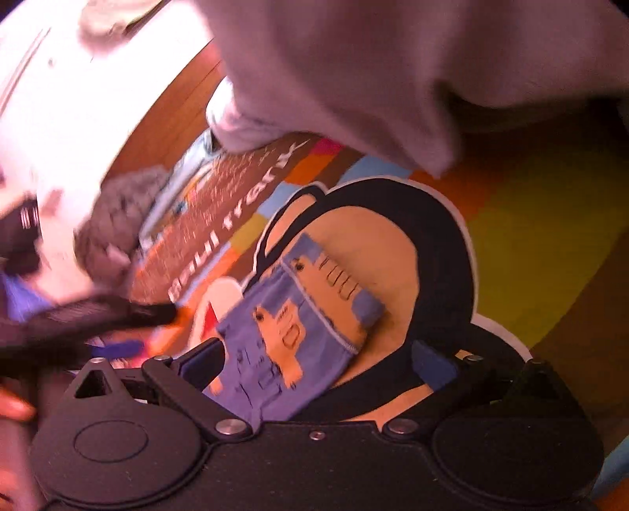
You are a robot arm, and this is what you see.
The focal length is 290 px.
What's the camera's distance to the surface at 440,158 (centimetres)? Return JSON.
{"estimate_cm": 13.7}
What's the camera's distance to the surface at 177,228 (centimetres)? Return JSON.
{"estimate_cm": 102.7}
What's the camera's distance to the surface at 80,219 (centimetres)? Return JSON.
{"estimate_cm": 157.5}
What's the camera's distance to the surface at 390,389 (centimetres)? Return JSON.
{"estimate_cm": 13.6}
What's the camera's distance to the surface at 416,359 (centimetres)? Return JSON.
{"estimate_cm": 12.3}
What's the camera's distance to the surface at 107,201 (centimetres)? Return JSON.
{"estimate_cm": 139.4}
